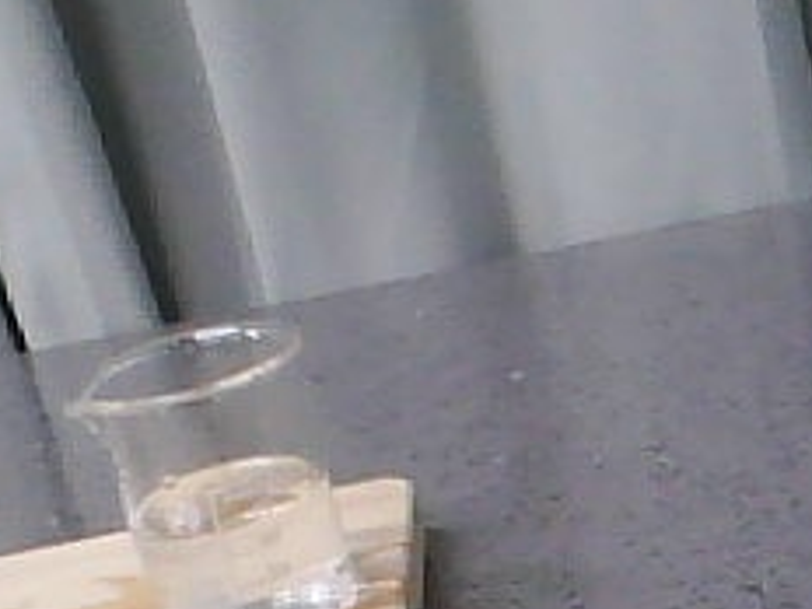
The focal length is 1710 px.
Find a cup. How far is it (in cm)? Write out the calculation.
Pixel: (204, 411)
Endpoints: (126, 511), (324, 464)
Apparent span = √((324 - 126)² + (511 - 464)²) = 204 px
Physical span ≈ 4.3 cm
Distance = focal length × physical span / apparent span = 1710 × 4.3 / 204 = 36.0 cm
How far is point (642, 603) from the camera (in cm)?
39.1
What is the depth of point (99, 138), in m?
0.742
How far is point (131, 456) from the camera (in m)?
0.355
